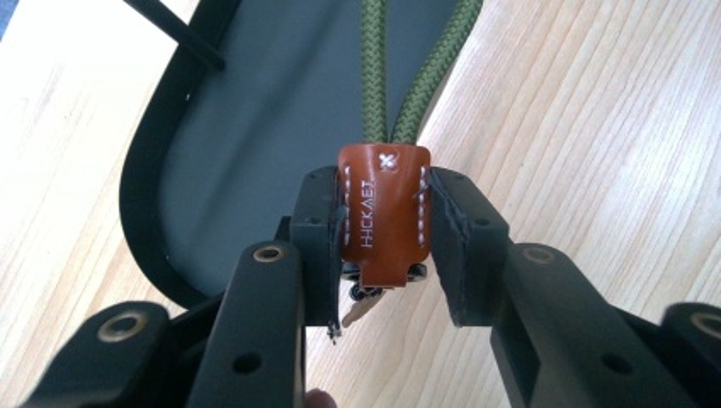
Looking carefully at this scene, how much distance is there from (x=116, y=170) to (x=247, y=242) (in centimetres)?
11.4

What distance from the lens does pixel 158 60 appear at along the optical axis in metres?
0.268

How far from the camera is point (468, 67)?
24.0 centimetres

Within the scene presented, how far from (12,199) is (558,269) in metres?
0.366

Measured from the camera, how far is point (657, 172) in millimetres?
225

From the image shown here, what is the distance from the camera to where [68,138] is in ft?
0.900

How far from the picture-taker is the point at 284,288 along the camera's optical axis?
6.7 centimetres

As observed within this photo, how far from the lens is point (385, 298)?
0.244 meters

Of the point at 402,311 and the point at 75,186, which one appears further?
the point at 75,186

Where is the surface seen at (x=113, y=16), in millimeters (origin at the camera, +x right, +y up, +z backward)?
(-184, 140, -272)

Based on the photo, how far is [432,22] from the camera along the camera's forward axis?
0.798ft

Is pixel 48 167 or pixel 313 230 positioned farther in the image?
pixel 48 167

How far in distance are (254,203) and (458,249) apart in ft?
0.661

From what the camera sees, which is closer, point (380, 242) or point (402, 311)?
point (380, 242)

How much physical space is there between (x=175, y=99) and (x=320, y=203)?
21.5 cm

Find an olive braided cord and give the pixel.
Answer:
(374,68)

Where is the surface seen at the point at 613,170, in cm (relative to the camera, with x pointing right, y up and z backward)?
(15.7, 2.1, -22.8)

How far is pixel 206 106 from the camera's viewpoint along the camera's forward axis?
0.863 feet
